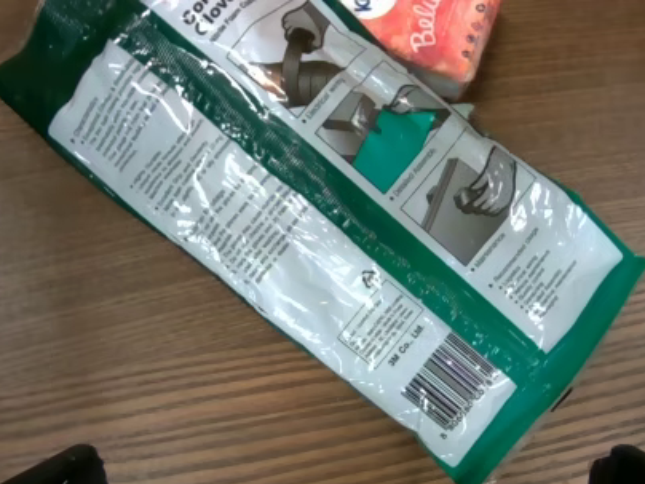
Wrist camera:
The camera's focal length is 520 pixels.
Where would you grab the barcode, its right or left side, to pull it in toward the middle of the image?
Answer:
left
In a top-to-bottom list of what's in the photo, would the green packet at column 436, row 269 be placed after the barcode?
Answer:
no
